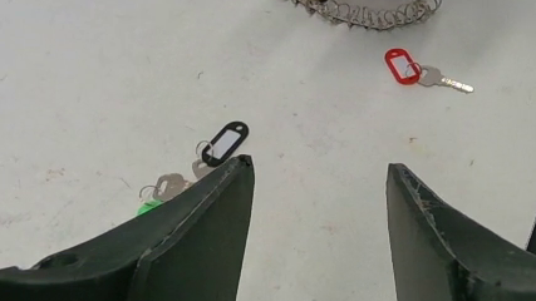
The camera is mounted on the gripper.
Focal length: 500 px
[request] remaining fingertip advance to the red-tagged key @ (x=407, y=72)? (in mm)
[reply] I'd say 234 mm.
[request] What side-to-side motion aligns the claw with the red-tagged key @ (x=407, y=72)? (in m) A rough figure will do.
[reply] Best guess: 0.07 m to the right.
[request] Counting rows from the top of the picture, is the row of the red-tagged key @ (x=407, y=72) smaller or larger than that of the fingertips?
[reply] The row number is smaller for the red-tagged key @ (x=407, y=72).
